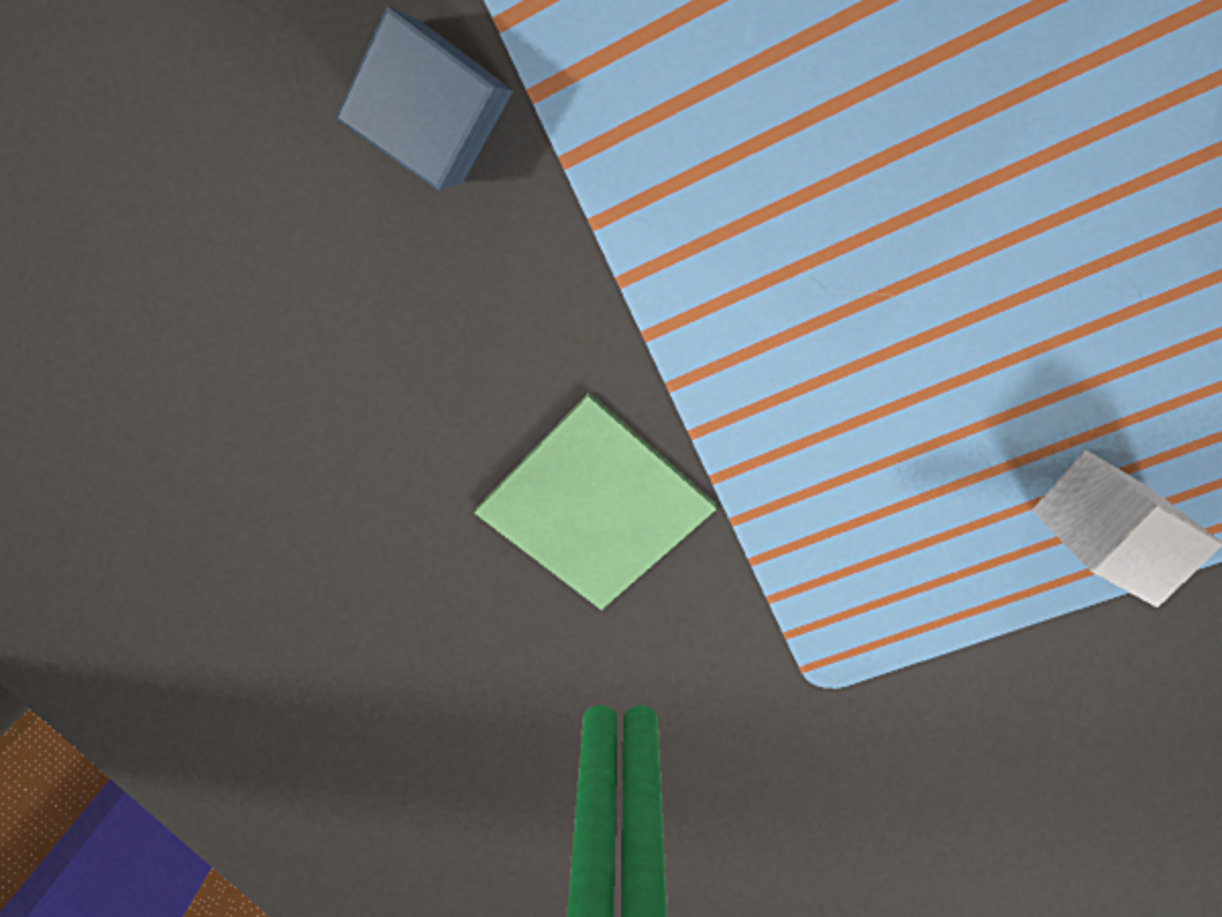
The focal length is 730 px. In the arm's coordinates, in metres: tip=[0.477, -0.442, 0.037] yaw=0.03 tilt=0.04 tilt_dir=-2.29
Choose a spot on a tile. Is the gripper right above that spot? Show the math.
Tile: at (595, 504)
Where the gripper would land: (635, 458)
Offset right in the picture: about -0.012 m
Offset up in the picture: about -0.016 m
Picture right, in the arm's axes = (cos(yaw), sin(yaw)) = (cos(0.03), sin(0.03)) = (1.000, 0.030)
Picture up, in the arm's axes = (-sin(yaw), cos(yaw)) = (-0.030, 1.000)
Move = offset right * picture right + offset up * picture up = -0.012 * (1.000, 0.030) + (-0.016) * (-0.030, 1.000) = (-0.012, -0.016) m
Goal = tip + move = (0.477, -0.442) + (-0.012, -0.016) = (0.465, -0.458) m
Length of the move = sqrt((-0.012)^2 + (-0.016)^2) = 0.02000 m
Lined up (within 0.02 m)? 0.02000 >= 0.02, so no
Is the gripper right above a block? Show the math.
Block: at (422, 100)
Where the gripper would land: (635, 458)
Offset right in the picture: about -0.047 m
Offset up in the picture: about 0.093 m
Picture right, in the arm's axes = (cos(yaw), sin(yaw)) = (cos(0.03), sin(0.03)) = (1.000, 0.030)
Picture up, in the arm's axes = (-sin(yaw), cos(yaw)) = (-0.030, 1.000)
Move = offset right * picture right + offset up * picture up = -0.047 * (1.000, 0.030) + 0.093 * (-0.030, 1.000) = (-0.050, 0.092) m
Goal = tip + move = (0.477, -0.442) + (-0.050, 0.092) = (0.427, -0.350) m
Length of the move = sqrt((-0.050)^2 + 0.092^2) = 0.105 m
Lined up (within 0.02 m)? 0.105 >= 0.02, so no
